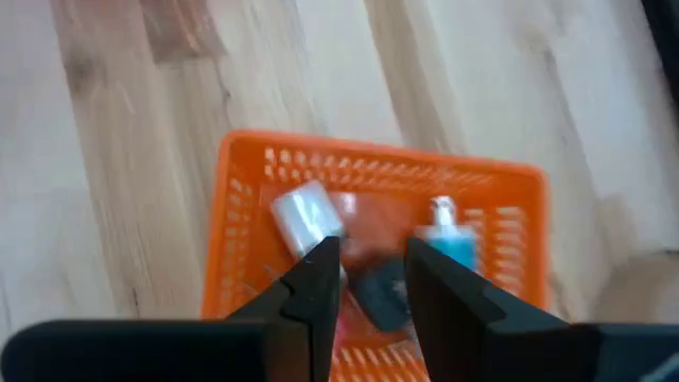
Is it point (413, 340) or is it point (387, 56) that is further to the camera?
point (387, 56)

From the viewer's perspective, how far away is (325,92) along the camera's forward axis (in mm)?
212

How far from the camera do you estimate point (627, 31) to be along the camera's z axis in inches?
10.52

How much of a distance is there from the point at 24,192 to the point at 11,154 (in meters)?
0.02

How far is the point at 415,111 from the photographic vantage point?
0.731ft

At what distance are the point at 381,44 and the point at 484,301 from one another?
0.20m

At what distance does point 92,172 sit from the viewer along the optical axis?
18.1 cm

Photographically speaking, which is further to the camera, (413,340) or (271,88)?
(271,88)

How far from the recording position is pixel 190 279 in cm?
18.4

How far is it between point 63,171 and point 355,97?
0.546 feet

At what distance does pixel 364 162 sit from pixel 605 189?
7.77 inches

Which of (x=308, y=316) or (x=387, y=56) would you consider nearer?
(x=308, y=316)

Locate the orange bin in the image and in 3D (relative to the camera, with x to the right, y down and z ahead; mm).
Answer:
(373, 167), at (16, -13, 168)

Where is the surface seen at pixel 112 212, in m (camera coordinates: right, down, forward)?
(-0.120, 0.010, 0.180)

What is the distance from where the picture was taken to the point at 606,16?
0.869ft

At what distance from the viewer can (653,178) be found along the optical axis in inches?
10.04

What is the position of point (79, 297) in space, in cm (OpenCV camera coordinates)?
(-13.2, 5.3, 17.3)

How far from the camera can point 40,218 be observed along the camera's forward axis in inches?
6.82
